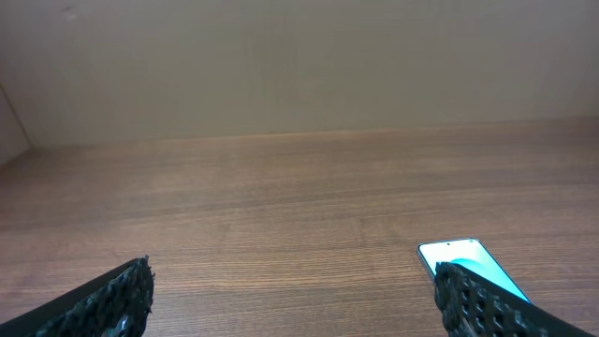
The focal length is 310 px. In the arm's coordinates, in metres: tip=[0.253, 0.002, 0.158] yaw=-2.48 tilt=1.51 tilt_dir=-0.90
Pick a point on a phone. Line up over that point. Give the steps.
Phone: at (464, 252)
Where the gripper would land: below the image
Offset right in the image ≈ 0.164 m
Offset up in the image ≈ 0.166 m
Image right, in the arm's axes = (cos(yaw), sin(yaw)) = (cos(-2.48), sin(-2.48)) = (-0.789, -0.614)
Image up, in the arm's axes = (-sin(yaw), cos(yaw)) = (0.614, -0.789)
Move = offset right × image right + offset up × image up = 0.164 × (-0.789, -0.614) + 0.166 × (0.614, -0.789) = (-0.027, -0.232) m
Goal = tip + move = (0.253, 0.002) + (-0.027, -0.232) = (0.226, -0.230) m
Distance to move = √((-0.027)² + (-0.232)²) = 0.234 m
Lined up before the move (within 0.02 m)? 0.234 ≥ 0.02, so no
